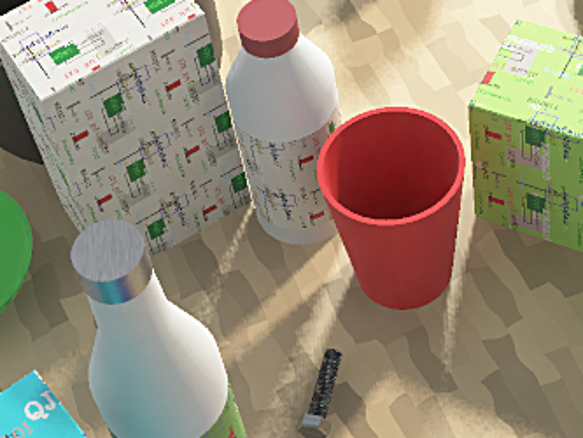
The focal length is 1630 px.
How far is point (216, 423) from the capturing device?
731 mm

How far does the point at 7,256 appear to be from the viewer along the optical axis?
0.94m

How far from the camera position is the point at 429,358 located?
2.850ft

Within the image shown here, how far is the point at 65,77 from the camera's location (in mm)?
801

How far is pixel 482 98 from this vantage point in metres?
0.84

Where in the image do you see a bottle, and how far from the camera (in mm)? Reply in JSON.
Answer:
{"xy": [165, 398], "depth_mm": 700}

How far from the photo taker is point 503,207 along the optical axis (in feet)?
2.94

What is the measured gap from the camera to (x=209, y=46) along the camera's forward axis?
83.3 cm
